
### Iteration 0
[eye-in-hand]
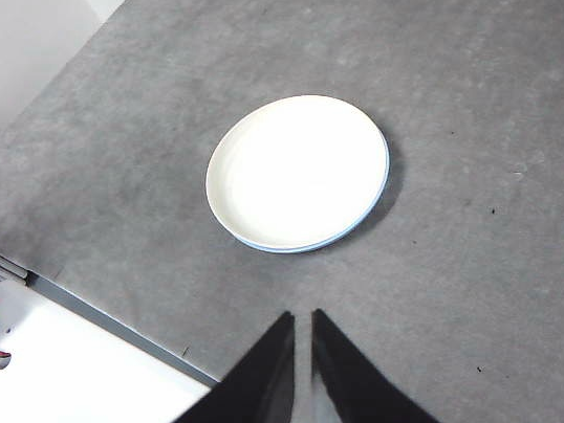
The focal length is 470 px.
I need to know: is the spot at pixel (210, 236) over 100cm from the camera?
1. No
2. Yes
1. No
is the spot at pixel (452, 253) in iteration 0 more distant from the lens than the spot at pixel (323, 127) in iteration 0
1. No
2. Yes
1. No

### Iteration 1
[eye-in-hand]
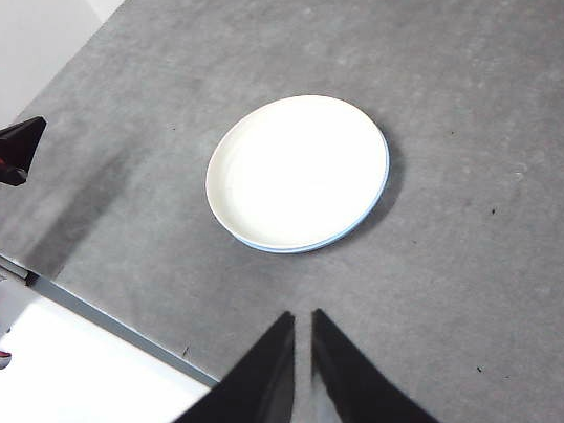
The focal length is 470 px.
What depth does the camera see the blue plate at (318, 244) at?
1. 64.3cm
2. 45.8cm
2. 45.8cm
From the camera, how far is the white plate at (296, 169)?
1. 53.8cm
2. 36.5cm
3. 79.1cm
1. 53.8cm
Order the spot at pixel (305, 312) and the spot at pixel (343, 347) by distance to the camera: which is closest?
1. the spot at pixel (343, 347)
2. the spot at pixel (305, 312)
1. the spot at pixel (343, 347)
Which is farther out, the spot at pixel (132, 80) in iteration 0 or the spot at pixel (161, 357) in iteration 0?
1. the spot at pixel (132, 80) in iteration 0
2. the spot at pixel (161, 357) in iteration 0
1. the spot at pixel (132, 80) in iteration 0
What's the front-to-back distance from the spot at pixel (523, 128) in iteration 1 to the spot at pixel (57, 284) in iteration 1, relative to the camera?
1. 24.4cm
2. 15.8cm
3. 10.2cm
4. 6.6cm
3. 10.2cm
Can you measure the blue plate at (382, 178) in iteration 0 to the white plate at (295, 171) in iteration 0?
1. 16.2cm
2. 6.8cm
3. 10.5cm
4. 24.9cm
3. 10.5cm
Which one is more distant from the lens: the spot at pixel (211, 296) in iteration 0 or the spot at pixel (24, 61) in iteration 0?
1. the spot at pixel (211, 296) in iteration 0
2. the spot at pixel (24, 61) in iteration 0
2. the spot at pixel (24, 61) in iteration 0
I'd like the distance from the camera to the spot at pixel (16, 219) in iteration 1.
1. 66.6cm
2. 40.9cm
1. 66.6cm
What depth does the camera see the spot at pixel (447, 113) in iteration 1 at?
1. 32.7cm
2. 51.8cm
2. 51.8cm
